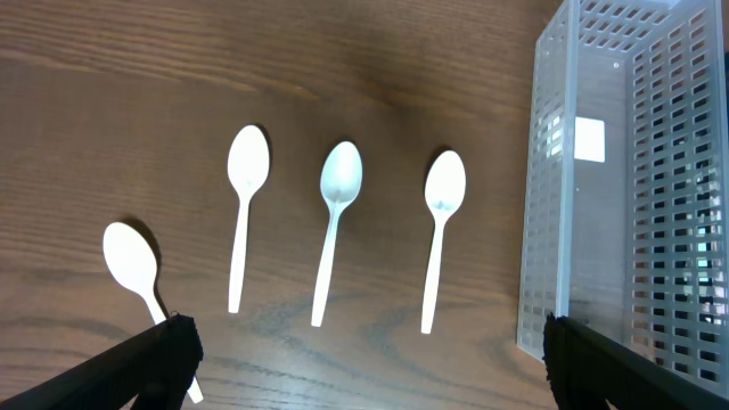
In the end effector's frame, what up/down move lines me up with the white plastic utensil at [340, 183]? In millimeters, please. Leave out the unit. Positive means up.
-60
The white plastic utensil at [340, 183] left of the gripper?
yep
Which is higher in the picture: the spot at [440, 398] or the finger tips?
the finger tips
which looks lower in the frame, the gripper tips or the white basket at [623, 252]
the gripper tips
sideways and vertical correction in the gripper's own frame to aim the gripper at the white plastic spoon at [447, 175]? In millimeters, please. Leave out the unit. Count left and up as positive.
-75, -56
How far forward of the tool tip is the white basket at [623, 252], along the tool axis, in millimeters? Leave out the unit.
229
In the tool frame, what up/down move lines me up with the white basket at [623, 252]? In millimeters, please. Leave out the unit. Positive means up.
-125
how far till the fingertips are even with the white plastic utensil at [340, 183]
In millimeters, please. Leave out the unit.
243
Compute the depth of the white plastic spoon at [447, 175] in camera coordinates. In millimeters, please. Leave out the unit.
346
